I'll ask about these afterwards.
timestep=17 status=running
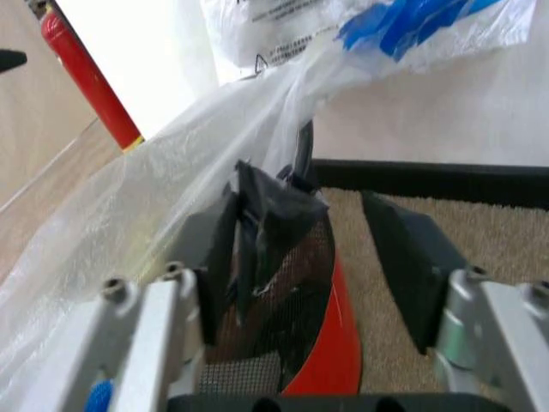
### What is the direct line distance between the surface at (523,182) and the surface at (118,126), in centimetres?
102.3 cm

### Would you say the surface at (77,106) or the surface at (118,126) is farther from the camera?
the surface at (77,106)

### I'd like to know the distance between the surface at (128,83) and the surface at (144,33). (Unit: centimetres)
21.0 cm

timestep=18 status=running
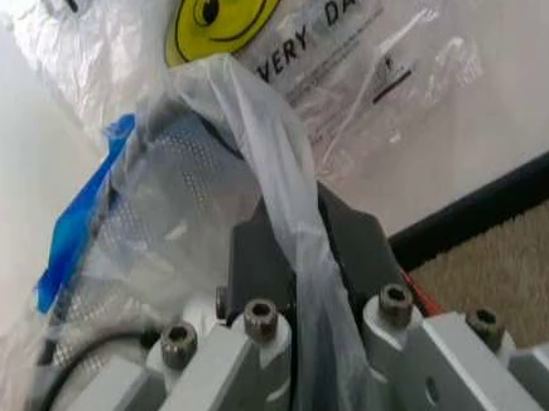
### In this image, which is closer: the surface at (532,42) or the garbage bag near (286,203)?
the garbage bag near (286,203)

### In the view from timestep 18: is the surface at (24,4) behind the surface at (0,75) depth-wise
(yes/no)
no

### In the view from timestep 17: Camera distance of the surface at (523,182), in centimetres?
34.3 cm

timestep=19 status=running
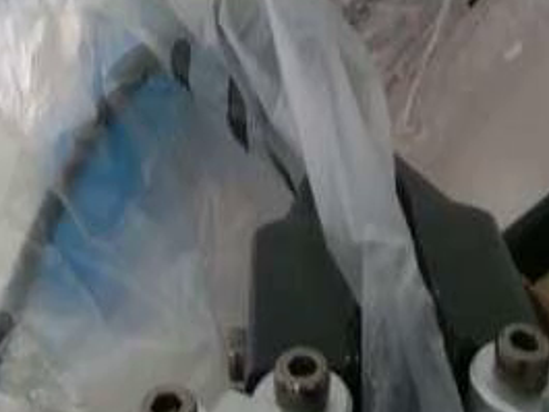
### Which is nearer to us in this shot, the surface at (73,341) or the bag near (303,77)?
the bag near (303,77)

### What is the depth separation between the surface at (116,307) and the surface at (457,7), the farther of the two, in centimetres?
16.1 cm

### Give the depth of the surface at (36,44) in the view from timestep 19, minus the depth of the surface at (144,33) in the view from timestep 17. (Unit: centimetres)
-21.6 cm

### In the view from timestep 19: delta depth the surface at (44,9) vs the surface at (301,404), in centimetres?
28.4 cm

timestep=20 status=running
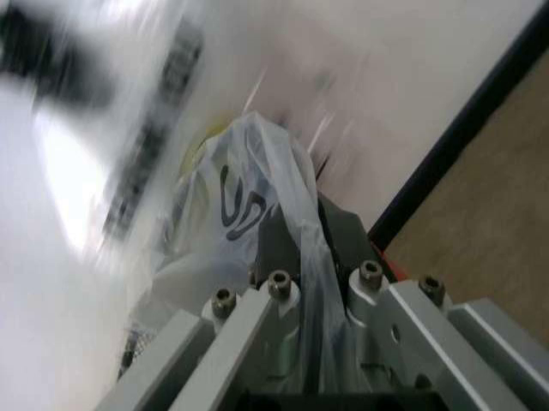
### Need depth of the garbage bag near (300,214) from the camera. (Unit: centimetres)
11.5 cm

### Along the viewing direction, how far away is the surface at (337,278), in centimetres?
9.9 cm

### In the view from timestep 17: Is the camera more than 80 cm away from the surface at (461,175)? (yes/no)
no

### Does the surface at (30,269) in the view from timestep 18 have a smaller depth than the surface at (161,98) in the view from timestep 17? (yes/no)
yes

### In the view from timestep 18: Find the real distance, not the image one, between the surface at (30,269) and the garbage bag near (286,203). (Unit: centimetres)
60.0 cm

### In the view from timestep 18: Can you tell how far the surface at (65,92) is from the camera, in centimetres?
35.3 cm

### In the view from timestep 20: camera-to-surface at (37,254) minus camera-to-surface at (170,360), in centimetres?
37.5 cm

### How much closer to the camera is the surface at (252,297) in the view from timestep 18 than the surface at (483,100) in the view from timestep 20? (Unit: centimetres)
33.2 cm

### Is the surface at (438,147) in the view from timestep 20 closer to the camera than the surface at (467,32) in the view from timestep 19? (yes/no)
no

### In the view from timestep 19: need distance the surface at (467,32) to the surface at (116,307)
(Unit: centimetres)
25.4 cm

